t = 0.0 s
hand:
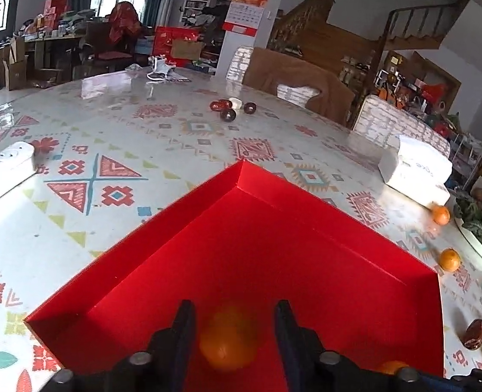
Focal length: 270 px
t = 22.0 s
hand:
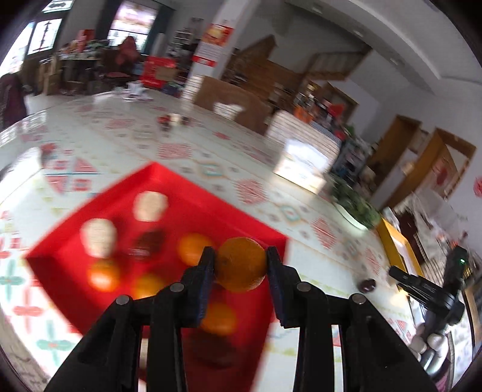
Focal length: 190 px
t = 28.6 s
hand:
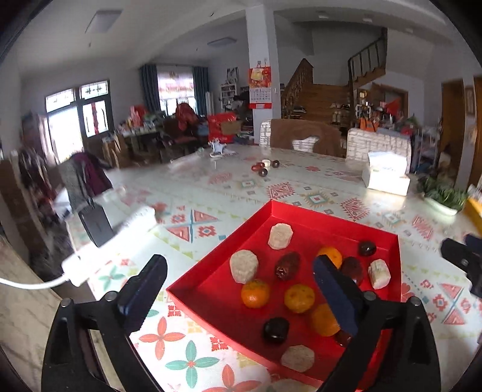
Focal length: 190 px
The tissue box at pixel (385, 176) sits thirty-nine centimetres from the camera.
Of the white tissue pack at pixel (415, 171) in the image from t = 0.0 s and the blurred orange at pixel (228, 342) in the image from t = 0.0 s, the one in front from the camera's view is the blurred orange.
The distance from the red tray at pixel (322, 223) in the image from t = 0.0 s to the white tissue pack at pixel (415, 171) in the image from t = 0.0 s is twenty-nine centimetres.
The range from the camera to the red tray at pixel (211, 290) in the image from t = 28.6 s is twenty-one centimetres.
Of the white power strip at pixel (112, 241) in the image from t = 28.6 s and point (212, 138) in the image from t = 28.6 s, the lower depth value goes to the white power strip at pixel (112, 241) in the image from t = 28.6 s.
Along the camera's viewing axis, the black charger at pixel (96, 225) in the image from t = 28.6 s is twenty-three centimetres out.
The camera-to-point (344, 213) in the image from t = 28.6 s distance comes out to thirty-four centimetres.
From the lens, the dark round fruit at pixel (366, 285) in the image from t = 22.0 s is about twenty-seven centimetres away.
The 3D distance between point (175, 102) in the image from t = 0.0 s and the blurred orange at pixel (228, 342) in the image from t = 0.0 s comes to forty-seven centimetres.
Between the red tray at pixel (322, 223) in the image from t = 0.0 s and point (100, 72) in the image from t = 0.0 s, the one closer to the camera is the red tray at pixel (322, 223) in the image from t = 0.0 s.
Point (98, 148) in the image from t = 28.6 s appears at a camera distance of three hundred sixty-one centimetres.
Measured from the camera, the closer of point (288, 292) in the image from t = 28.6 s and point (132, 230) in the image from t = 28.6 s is point (288, 292) in the image from t = 28.6 s.
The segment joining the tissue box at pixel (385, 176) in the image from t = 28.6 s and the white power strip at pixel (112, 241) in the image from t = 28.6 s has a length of sixty-four centimetres.
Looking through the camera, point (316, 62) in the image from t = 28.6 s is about three hundred seventy-two centimetres away.
